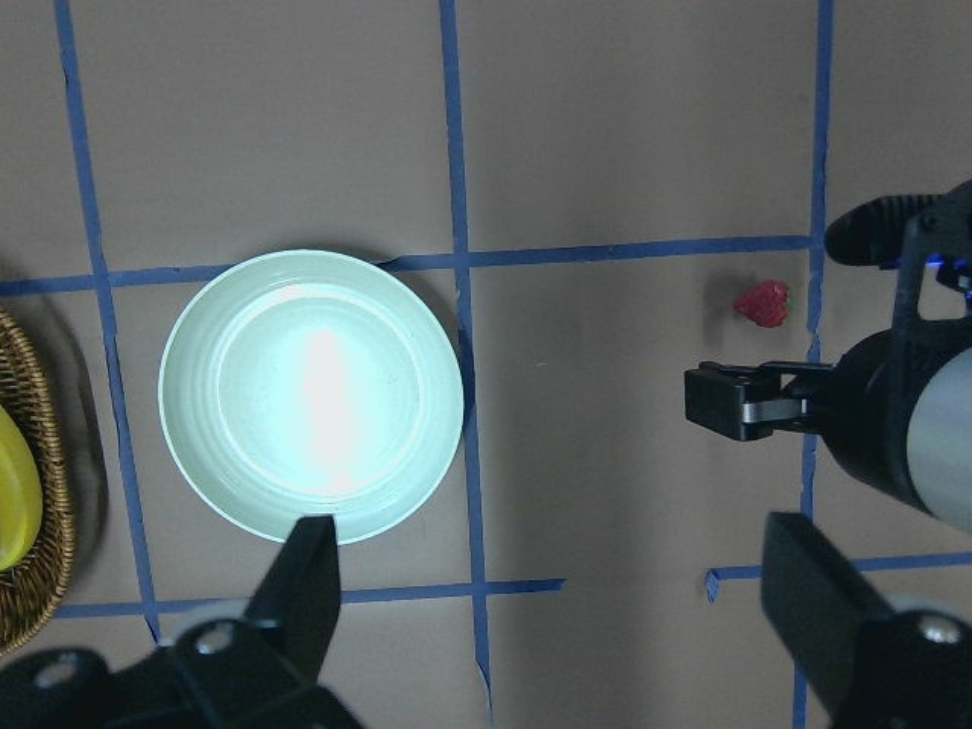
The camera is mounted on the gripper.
The strawberry at (764, 302) measures 3.2 centimetres across.
